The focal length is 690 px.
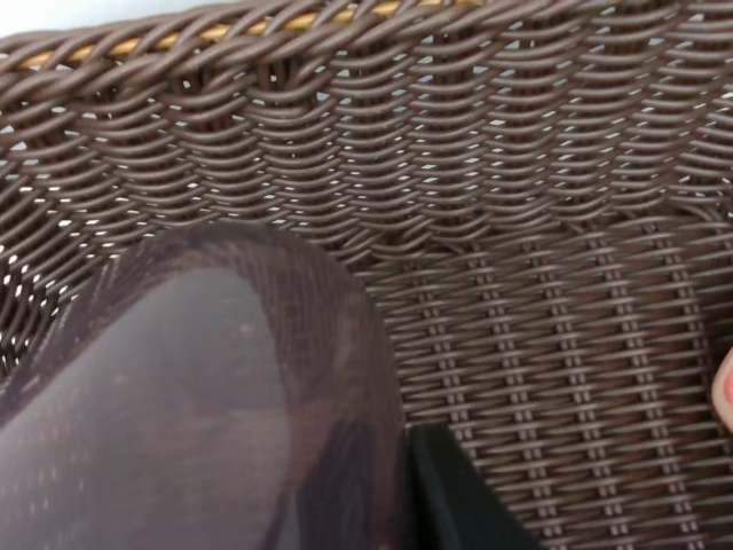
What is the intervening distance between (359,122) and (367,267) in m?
0.06

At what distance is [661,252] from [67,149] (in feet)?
0.62

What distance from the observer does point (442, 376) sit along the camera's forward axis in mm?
230

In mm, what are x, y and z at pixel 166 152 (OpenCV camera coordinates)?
(-56, -35, 191)

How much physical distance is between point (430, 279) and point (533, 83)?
3.01 inches

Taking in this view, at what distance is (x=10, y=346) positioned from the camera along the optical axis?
212mm

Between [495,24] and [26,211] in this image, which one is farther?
[26,211]

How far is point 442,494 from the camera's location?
93 mm

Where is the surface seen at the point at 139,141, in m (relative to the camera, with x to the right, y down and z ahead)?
(-0.063, -0.037, 0.188)

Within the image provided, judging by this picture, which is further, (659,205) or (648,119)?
(659,205)

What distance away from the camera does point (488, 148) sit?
0.21 metres

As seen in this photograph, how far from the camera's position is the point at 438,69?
0.581ft

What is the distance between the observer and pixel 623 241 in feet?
0.79

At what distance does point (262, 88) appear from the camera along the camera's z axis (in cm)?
17.4

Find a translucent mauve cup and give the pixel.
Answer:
[195, 401]

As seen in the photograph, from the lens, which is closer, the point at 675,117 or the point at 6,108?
the point at 6,108

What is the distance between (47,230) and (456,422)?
14.0 cm

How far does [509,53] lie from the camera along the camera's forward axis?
0.18m
